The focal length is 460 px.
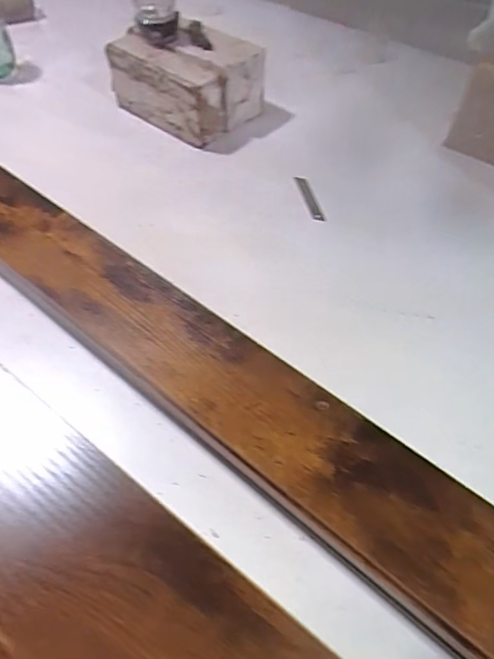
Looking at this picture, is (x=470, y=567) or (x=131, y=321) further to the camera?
(x=131, y=321)

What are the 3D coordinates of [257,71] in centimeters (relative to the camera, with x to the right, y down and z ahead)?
(1.7, -40.1, 72.3)

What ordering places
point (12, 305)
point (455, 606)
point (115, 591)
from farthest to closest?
point (12, 305) → point (455, 606) → point (115, 591)

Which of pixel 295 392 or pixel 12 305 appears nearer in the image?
pixel 295 392

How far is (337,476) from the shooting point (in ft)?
1.267

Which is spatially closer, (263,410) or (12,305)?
(263,410)

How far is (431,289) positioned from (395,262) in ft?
0.188

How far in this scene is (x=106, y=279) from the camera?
19.97 inches

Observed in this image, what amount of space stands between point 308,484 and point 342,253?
1.101 ft

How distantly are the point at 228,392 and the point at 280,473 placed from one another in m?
0.088

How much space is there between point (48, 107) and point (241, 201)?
0.440m

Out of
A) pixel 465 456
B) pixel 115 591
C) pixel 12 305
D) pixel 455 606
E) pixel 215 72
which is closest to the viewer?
pixel 115 591

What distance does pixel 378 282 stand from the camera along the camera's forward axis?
23.30 inches

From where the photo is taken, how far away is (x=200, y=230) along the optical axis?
2.075 feet

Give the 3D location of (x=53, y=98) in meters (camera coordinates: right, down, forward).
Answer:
(-0.345, -0.412, 0.829)

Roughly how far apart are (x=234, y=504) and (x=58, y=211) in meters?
0.405

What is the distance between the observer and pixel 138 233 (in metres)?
0.637

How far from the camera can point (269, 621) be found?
0.212 m

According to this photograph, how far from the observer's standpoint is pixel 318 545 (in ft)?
1.348

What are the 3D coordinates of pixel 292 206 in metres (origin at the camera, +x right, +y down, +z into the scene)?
(0.065, -0.175, 0.662)

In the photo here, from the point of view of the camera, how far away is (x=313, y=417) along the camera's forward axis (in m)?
0.415

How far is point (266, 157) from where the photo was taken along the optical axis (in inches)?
28.21

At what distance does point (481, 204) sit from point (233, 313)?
420 mm
